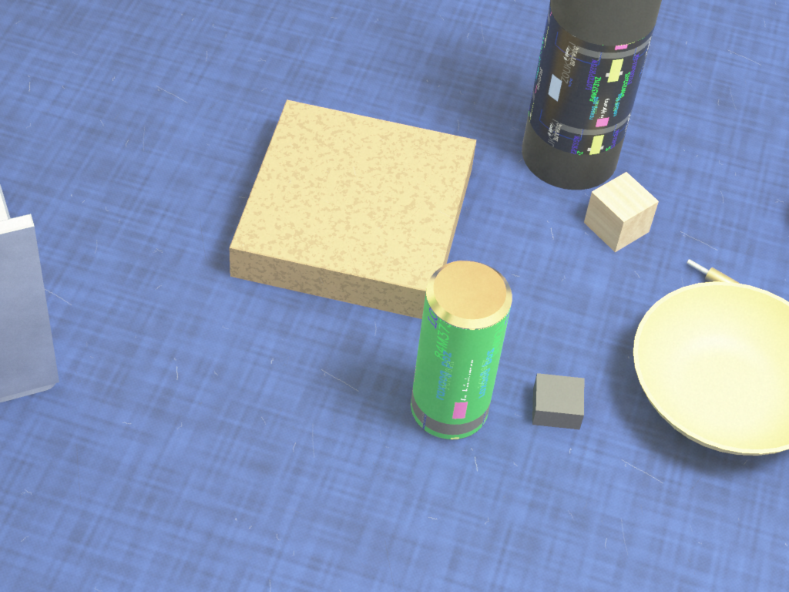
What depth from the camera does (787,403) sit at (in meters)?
1.033

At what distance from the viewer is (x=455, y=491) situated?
981mm

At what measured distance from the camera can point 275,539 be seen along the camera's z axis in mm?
951

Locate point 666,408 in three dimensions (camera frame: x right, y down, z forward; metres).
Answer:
(0.185, 0.077, 1.016)

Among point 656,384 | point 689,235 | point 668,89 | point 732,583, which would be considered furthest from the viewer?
point 668,89

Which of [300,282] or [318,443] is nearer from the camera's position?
[318,443]

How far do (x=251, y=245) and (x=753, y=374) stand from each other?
36.4 centimetres

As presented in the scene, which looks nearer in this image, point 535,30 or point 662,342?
point 662,342

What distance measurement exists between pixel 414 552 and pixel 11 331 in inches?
11.31

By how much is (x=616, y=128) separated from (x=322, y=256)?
0.795ft

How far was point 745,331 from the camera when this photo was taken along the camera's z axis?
106.2cm

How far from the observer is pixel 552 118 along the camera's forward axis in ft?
3.618

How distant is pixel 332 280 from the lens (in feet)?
3.453

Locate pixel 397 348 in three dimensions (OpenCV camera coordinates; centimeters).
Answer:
(0.2, 3.7, 104.8)

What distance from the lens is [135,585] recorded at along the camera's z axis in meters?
0.925

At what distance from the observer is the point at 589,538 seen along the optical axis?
3.170 ft

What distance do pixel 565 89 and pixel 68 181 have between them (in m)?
0.376
